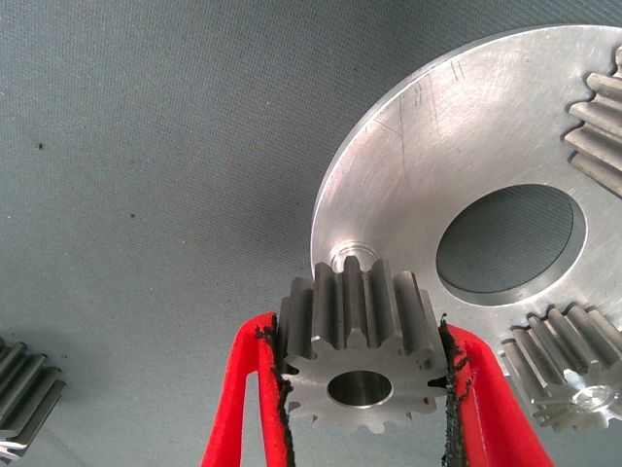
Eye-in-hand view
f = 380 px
Input: I'm wondering how far the surface at (188,283) is from the surface at (17,425). Tell me briefly.
Output: Roughly 9.4 centimetres in a straight line.
Input: Given 20 centimetres, is the surface at (312,45) nearer the camera than that? (yes/no)
Output: Yes
Input: Is the separation between the surface at (163,296) and the camera under 30 centimetres? (yes/no)
Output: Yes
